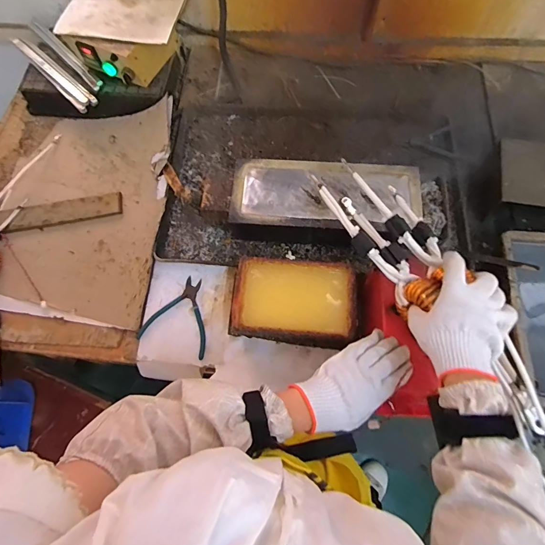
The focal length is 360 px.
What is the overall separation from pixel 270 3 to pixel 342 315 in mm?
768

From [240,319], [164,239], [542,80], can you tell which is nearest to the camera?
[240,319]

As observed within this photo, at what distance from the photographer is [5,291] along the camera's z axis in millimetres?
716

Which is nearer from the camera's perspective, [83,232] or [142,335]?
[142,335]

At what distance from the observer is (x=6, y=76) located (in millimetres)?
1233

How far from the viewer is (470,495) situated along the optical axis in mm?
318

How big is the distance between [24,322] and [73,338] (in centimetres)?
11.0

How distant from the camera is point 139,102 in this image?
83.7 centimetres

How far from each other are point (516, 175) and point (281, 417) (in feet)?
2.039

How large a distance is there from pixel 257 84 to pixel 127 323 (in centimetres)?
65.3

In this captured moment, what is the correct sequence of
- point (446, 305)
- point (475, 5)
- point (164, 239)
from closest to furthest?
1. point (446, 305)
2. point (164, 239)
3. point (475, 5)

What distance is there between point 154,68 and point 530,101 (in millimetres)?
895

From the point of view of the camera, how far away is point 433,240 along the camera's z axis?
52.4 cm

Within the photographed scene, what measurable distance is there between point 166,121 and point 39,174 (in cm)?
33.6

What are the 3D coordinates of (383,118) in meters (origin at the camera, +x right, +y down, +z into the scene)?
(0.251, -0.348, 0.807)

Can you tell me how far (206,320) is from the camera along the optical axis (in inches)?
25.94

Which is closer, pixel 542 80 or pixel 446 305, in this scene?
pixel 446 305

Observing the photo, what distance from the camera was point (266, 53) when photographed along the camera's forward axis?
36.47 inches

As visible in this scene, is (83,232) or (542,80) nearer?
(83,232)

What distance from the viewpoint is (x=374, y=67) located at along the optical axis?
0.905 m

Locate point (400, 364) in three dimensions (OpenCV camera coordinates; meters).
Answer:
(0.172, 0.124, 0.486)

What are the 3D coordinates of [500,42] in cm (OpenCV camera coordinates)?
(55.9, -56.6, 88.0)

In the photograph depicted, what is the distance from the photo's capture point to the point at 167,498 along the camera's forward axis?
23.7 cm
